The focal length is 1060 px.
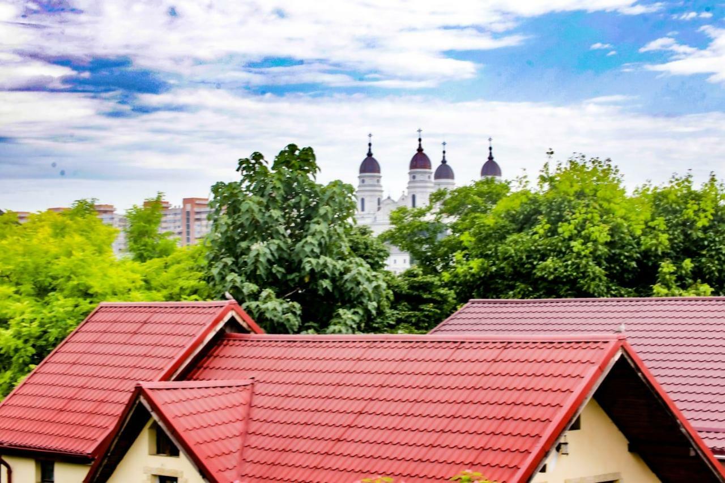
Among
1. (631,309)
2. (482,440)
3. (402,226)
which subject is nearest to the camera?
(482,440)

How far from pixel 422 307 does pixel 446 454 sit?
2664cm

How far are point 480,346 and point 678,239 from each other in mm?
29039

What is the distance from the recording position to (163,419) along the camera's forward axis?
50.7 ft

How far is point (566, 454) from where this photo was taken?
1487 centimetres

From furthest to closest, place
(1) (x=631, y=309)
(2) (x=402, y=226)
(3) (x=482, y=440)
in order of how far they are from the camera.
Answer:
(2) (x=402, y=226) → (1) (x=631, y=309) → (3) (x=482, y=440)

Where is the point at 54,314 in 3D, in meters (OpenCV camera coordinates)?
(-8.88, 2.10, 30.45)

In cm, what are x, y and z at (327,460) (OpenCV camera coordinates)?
(-50, 316, 1527)

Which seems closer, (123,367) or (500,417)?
(500,417)

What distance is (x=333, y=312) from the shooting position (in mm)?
31797

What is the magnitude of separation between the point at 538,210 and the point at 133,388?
1265 inches

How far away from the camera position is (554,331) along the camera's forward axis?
75.5 ft

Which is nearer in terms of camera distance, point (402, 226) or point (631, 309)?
point (631, 309)

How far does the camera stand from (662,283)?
130 ft

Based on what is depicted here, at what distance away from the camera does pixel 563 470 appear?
14.8 metres

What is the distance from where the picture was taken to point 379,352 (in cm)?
1736

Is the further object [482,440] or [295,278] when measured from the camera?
[295,278]

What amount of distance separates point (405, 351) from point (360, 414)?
5.11 feet

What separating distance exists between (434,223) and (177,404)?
56.9 meters

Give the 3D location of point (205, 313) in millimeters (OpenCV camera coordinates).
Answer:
(-2957, 1364, 19891)

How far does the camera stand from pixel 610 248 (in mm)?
41844

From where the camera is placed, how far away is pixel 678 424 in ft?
49.5

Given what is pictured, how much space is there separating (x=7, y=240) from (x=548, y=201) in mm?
22805
